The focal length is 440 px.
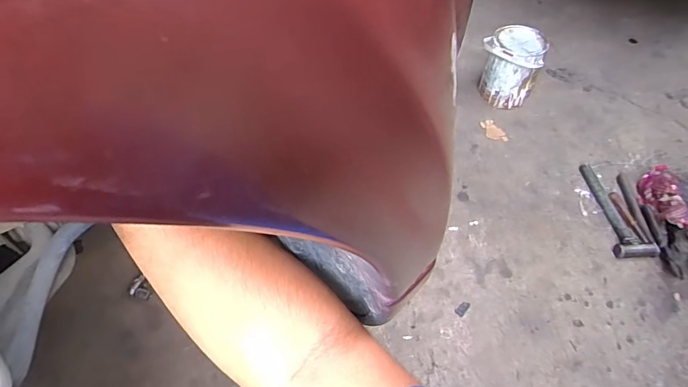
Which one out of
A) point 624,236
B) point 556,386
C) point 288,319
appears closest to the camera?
point 288,319

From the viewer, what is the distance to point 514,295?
0.984 m

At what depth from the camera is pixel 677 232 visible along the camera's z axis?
1014 millimetres

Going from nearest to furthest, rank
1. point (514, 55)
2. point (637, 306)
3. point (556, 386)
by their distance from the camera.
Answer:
point (556, 386)
point (637, 306)
point (514, 55)

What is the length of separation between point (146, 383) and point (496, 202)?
0.909m

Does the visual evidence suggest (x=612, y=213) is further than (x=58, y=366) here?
Yes

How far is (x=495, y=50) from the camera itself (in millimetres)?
1286

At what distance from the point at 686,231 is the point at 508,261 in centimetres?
39.7

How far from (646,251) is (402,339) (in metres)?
0.598

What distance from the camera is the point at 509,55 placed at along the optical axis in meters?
1.270

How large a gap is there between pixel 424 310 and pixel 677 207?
641 millimetres

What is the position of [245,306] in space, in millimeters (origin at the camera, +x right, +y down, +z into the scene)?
(-69, 79, 308)

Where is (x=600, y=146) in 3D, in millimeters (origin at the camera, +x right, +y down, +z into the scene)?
(707, -129, 1218)

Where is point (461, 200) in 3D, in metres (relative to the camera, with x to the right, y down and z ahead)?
(0.305, 0.017, 1.153)

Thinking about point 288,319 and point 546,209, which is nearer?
point 288,319

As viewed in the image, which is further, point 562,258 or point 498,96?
point 498,96

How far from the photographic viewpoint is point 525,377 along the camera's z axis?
2.871ft

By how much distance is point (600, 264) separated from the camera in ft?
3.356

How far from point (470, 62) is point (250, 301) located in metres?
1.429

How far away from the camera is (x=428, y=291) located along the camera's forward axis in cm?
99.9

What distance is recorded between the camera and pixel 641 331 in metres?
0.919

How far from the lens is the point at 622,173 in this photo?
46.14 inches

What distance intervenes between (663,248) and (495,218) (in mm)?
365
